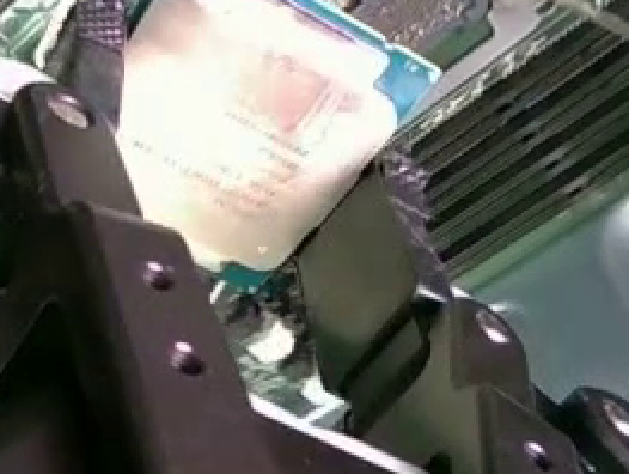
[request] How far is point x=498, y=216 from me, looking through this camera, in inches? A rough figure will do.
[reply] about 9in
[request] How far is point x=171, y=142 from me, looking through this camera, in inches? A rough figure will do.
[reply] about 6in
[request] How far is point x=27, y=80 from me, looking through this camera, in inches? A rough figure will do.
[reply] about 5in
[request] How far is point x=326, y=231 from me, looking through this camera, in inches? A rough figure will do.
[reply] about 6in
